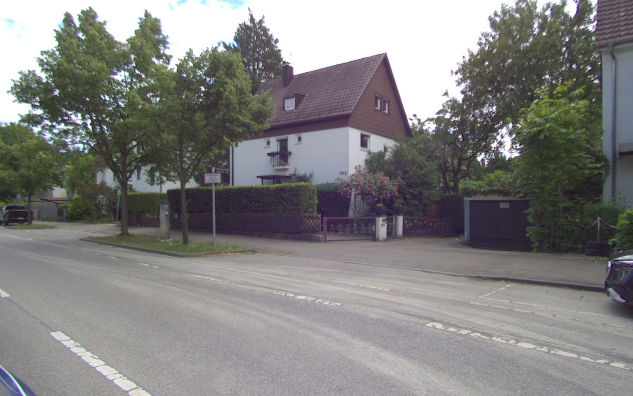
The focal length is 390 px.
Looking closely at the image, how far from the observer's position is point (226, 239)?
56.7 feet

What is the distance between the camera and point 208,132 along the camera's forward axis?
1409 centimetres

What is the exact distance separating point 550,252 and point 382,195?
342 inches

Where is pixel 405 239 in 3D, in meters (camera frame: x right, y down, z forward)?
(4.21, 1.86, 18.15)

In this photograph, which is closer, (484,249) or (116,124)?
(484,249)

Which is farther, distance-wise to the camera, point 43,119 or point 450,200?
point 450,200

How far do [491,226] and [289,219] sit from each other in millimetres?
8459

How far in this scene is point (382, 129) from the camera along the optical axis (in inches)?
983

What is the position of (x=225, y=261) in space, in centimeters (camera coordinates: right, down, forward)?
(-257, 175, 1123)

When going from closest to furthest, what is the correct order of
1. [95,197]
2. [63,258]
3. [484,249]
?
[63,258]
[484,249]
[95,197]

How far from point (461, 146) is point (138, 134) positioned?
22.6 m

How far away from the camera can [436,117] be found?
27.7 meters

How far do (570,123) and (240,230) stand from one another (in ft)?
46.1

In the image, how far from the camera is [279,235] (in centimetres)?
1665

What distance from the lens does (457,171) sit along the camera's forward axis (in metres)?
29.6

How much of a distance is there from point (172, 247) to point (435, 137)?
19.7m

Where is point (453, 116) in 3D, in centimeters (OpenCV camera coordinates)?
(919, -530, 2584)

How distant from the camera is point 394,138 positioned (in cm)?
2271

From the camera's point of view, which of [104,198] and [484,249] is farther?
[104,198]

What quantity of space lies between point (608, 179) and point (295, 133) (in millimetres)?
16370

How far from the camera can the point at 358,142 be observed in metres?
22.8

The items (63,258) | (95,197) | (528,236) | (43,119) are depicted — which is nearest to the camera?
(63,258)

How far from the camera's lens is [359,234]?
768 inches
